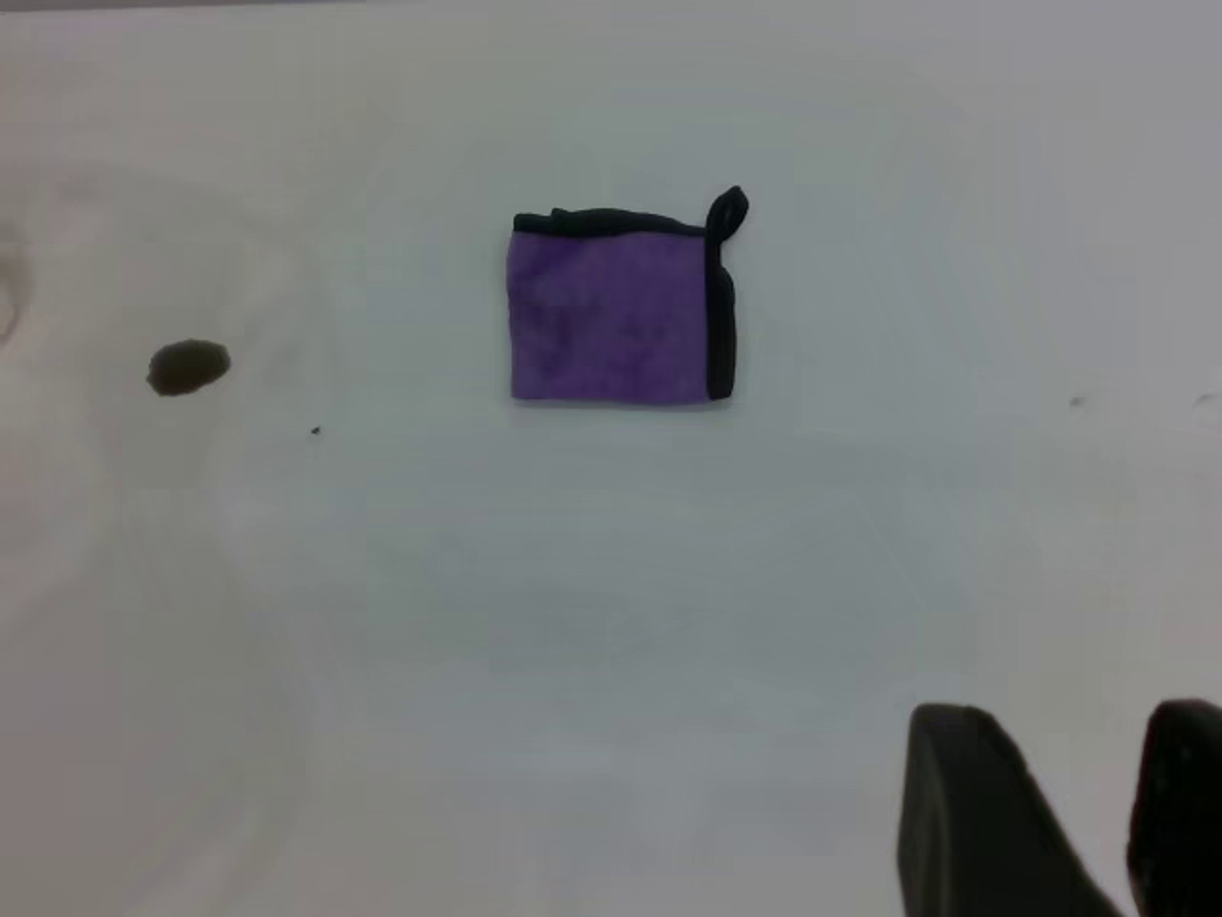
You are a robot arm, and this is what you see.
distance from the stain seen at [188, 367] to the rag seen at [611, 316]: 8.7 inches
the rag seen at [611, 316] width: 4.6 inches
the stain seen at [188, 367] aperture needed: 1.7 inches
